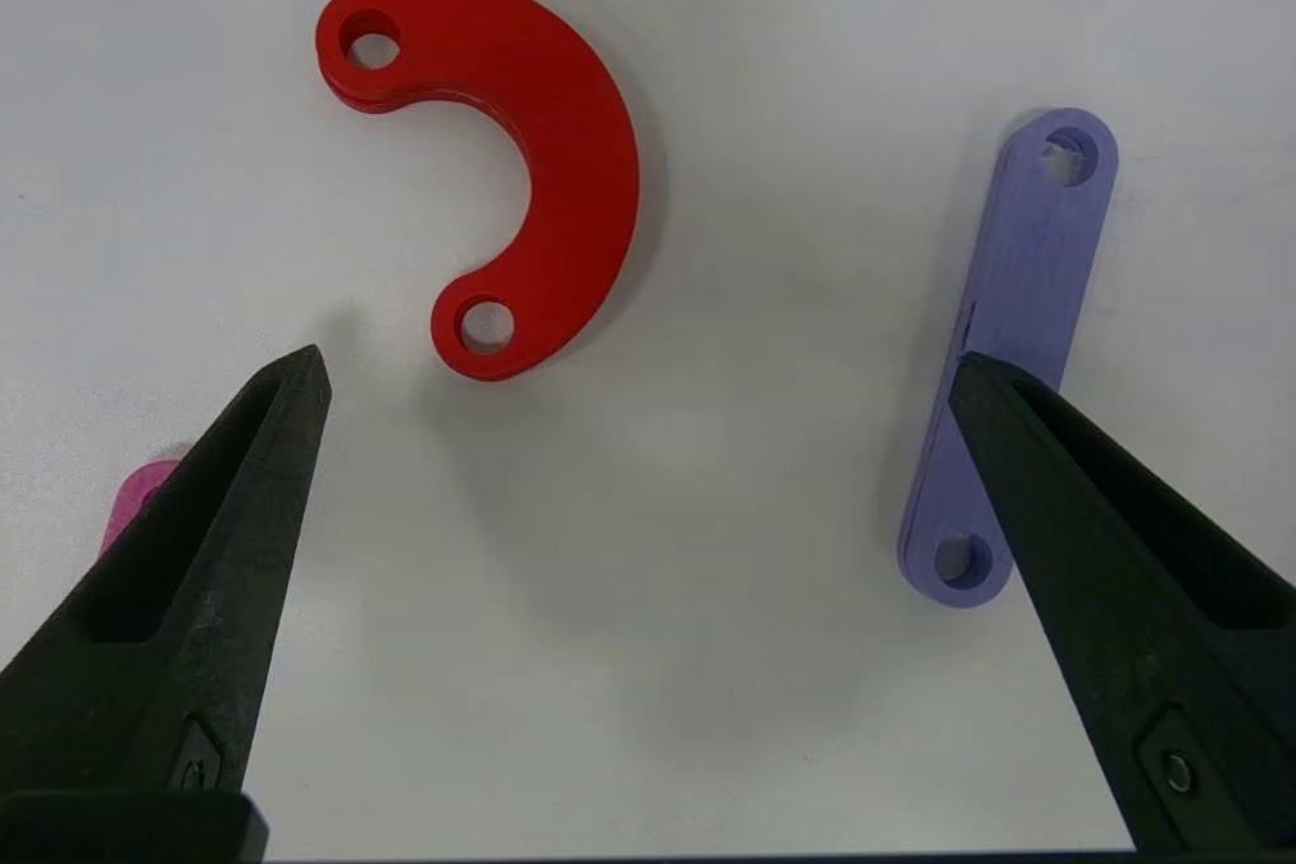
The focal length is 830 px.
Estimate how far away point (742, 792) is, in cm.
14.8
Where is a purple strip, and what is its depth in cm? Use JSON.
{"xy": [1045, 207], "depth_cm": 14.2}
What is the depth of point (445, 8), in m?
0.138
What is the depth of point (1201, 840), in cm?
7.4
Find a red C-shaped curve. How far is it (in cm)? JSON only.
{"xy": [492, 57], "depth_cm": 13.9}
